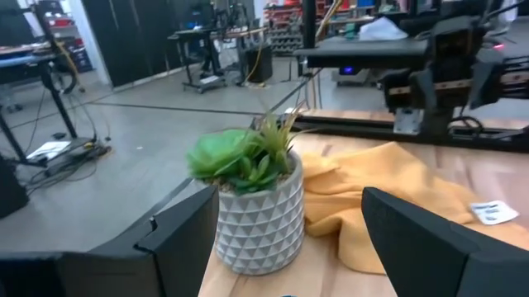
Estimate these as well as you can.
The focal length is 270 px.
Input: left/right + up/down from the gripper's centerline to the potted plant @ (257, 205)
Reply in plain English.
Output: Needs 2.0 centimetres left and 9.3 centimetres down to point at the potted plant @ (257, 205).
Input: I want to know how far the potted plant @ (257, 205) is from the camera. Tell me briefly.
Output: 27.8 centimetres.
